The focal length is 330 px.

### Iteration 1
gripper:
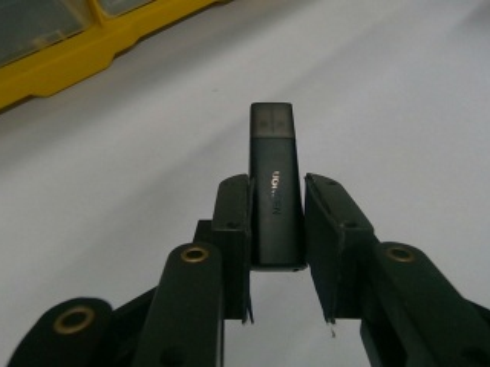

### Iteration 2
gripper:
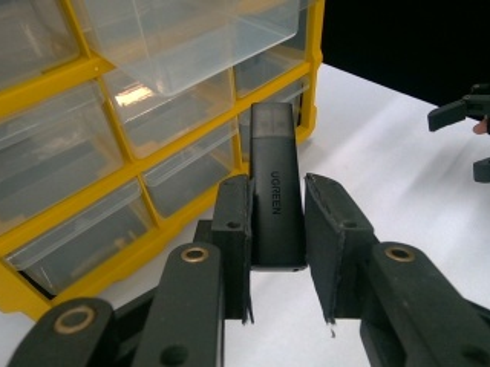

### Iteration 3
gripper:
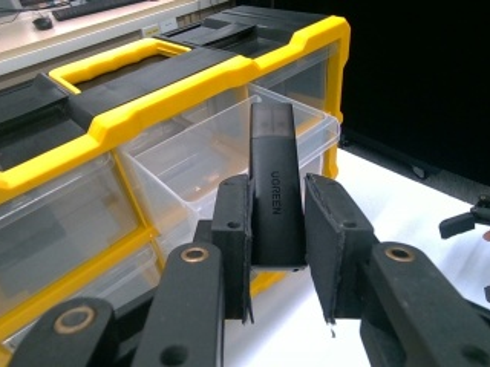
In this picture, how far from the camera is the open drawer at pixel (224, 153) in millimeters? 276 millimeters
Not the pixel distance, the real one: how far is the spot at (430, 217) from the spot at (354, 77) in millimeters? 1034 millimeters
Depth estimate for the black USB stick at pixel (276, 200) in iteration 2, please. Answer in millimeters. 94 millimeters
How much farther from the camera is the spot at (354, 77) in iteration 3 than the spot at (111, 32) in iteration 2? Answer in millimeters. 1227 millimeters
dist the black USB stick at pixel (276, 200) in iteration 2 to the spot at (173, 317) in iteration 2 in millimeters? 48 millimeters
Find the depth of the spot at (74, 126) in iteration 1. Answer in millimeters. 219 millimeters
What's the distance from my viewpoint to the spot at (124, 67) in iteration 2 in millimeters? 193 millimeters
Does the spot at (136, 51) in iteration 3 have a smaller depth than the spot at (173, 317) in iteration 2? No
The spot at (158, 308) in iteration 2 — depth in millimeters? 56 millimeters
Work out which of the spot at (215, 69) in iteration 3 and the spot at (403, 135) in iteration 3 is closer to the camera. The spot at (215, 69) in iteration 3
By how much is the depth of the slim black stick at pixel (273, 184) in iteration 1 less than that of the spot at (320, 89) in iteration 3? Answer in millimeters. 265 millimeters
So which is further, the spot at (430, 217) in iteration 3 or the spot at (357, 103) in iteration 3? The spot at (357, 103) in iteration 3
